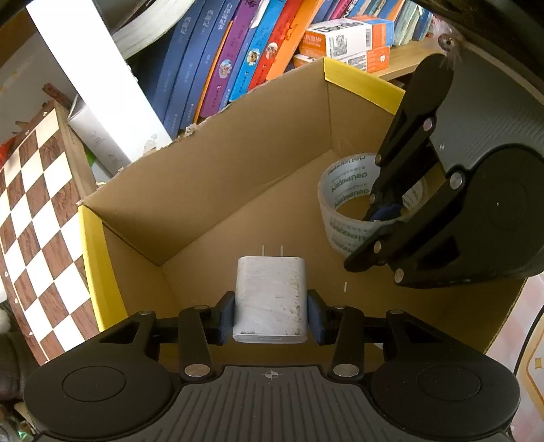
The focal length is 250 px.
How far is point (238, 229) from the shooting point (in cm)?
25.1

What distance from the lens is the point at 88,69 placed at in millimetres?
110

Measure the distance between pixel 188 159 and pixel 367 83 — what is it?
0.152m

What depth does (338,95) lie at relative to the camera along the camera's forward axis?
0.200m

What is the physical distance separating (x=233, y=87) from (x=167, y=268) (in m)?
0.225

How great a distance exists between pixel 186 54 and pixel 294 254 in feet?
0.798

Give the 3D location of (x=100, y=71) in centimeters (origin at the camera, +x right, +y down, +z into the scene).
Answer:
(-11.8, -11.2, 11.7)

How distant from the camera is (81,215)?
0.464 feet

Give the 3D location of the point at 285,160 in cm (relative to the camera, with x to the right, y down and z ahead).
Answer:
(1.3, -7.5, 25.1)

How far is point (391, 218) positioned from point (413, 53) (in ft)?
1.378

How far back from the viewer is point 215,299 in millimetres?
221

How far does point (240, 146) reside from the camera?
20.3cm

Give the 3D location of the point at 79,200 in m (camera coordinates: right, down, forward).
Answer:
(-0.153, -0.027, 0.157)

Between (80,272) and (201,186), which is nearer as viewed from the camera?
(80,272)

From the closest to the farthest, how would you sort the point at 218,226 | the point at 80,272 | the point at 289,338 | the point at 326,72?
the point at 289,338 → the point at 80,272 → the point at 326,72 → the point at 218,226

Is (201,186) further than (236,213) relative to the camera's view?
No

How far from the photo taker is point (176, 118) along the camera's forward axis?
26.4 cm

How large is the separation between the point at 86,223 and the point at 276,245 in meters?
0.164

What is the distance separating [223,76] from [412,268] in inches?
11.05

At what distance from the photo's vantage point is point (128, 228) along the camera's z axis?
0.188 metres

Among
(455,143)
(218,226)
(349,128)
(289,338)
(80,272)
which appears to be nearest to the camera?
(455,143)

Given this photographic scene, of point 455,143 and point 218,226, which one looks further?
point 218,226

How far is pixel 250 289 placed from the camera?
14.3cm
